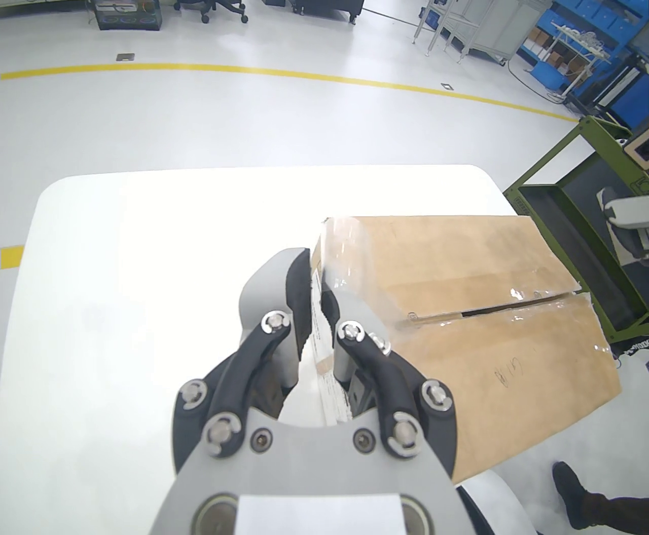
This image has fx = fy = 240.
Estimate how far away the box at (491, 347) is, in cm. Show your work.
Actual span ≈ 25.2 cm
Edges: (397, 217), (553, 433)
Span in the image = √((553 - 397)² + (433 - 217)²) = 266 px
Depth = focal length · actual span / span in the image = 240 · 25.2 / 266 = 22.7 cm
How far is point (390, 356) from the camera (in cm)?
8.7
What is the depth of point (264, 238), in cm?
41.4
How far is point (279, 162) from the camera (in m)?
1.384
